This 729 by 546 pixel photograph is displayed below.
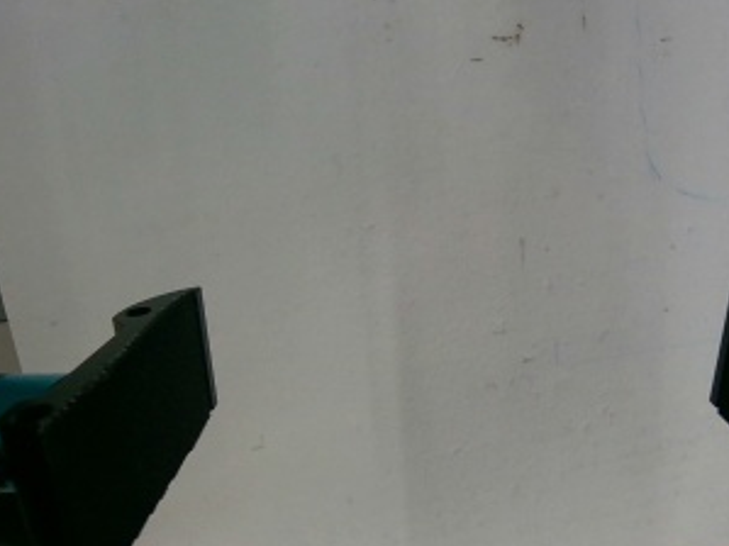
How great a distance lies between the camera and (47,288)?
0.250 meters

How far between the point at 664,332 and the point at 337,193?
0.176 m

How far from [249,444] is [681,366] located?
0.725ft

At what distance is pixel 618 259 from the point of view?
24.9 cm

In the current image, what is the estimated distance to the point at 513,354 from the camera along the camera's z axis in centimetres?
25.7

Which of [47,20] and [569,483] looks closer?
[47,20]

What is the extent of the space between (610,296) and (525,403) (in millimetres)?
68

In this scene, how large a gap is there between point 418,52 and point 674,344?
19.0 centimetres

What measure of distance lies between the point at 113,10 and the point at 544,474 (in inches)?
11.64

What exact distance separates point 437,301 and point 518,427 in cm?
7.9

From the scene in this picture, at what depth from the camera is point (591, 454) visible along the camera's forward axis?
267 millimetres

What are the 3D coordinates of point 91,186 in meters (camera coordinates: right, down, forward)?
(-0.120, -0.038, 0.242)

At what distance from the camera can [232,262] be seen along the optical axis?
0.248m

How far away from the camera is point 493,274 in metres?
0.250

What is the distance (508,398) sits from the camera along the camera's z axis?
26.1cm

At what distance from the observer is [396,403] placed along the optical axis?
0.856 ft

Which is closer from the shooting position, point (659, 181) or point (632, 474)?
point (659, 181)

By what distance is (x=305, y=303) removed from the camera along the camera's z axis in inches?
9.91

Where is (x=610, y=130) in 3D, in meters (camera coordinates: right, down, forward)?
(0.115, -0.066, 0.238)

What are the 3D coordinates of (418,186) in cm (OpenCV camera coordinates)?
(2.5, -4.0, 24.2)
